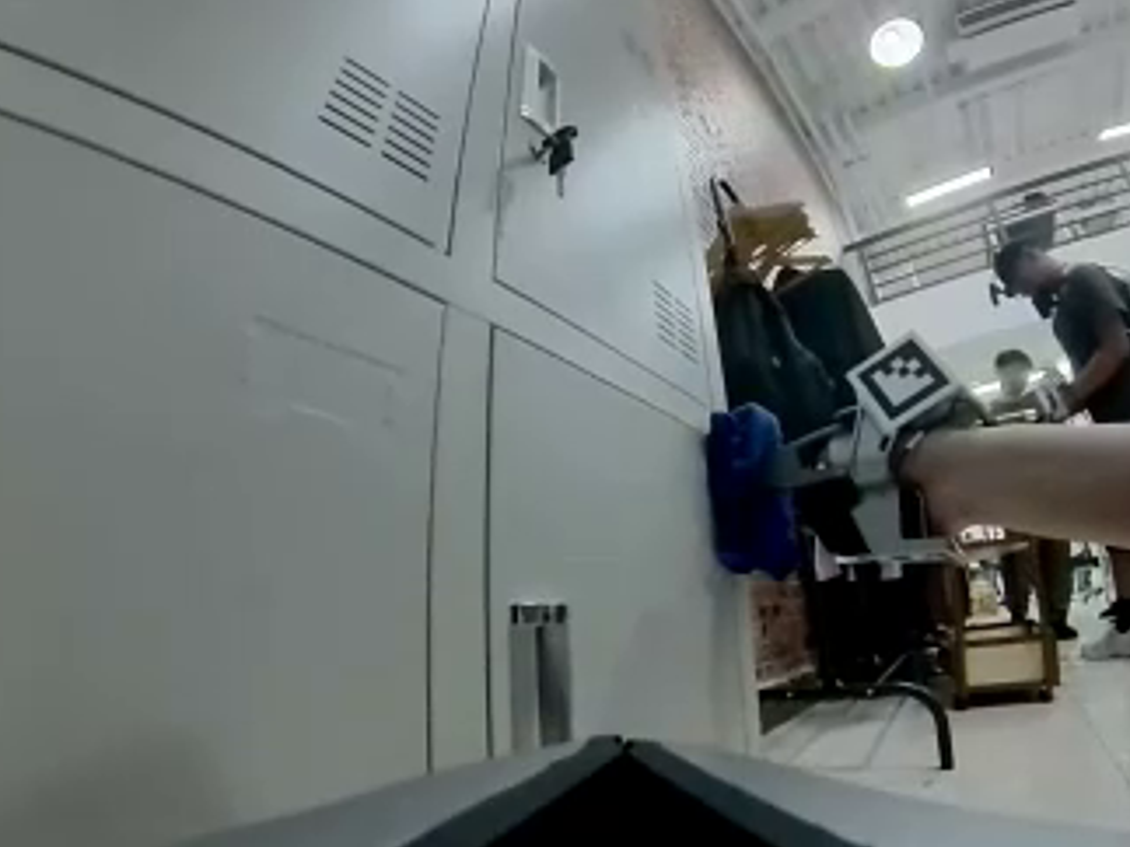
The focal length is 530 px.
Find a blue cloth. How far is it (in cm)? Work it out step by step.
Position in the image: (753, 491)
Edge pixels: (742, 408), (758, 571)
Size in pixels = √((758 - 742)² + (571 - 408)²) = 164 px
Physical size ≈ 14.1 cm
Distance from the camera = focal length × physical size / size in pixels = 530 × 14.1 / 164 = 45.6 cm
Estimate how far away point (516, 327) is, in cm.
29.0
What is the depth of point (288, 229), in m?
0.186
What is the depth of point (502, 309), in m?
0.283
